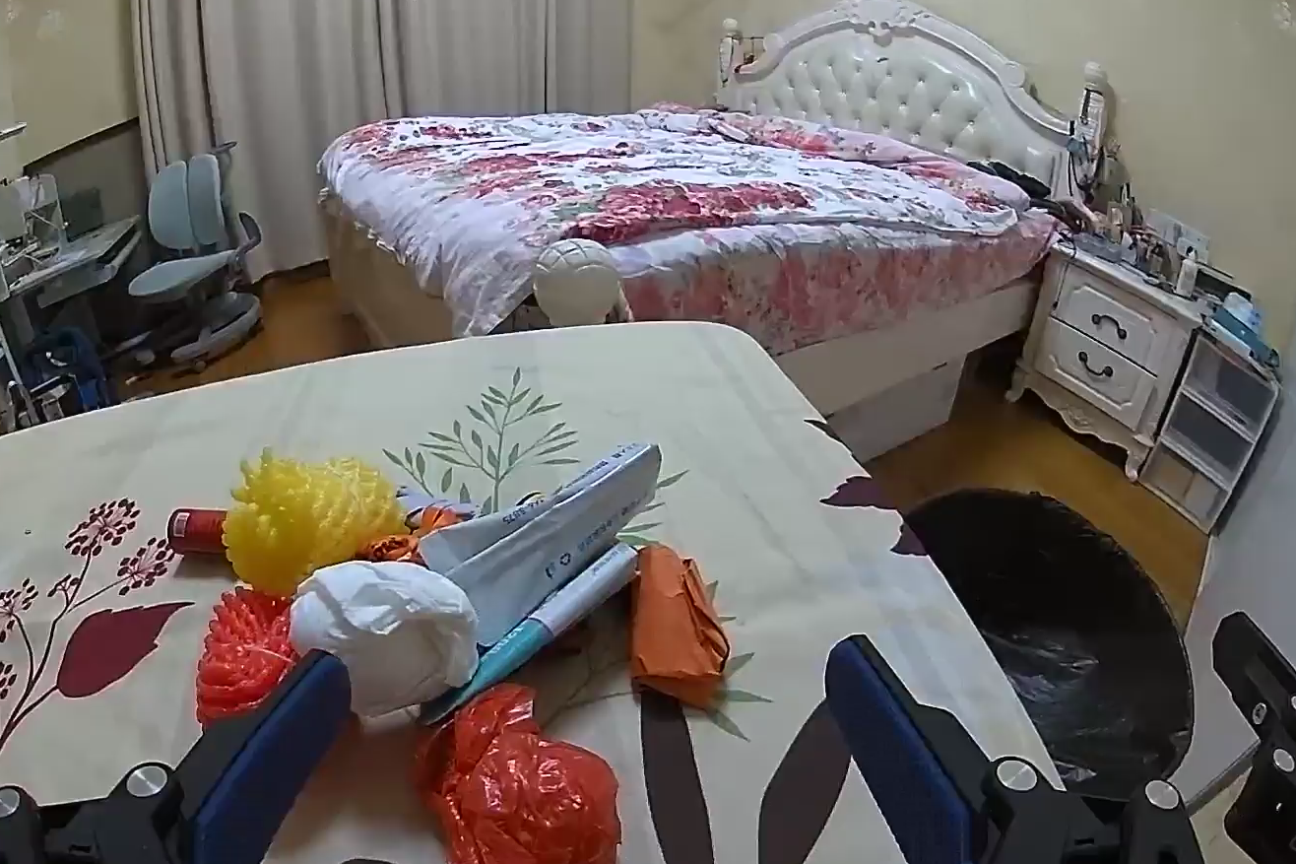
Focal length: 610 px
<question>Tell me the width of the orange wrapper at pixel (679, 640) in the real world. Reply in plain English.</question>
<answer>Close to 32 mm.</answer>
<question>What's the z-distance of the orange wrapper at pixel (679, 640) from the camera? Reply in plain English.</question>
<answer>About 201 mm.</answer>
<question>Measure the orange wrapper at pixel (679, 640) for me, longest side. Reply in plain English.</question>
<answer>I'd put the orange wrapper at pixel (679, 640) at 50 mm.</answer>
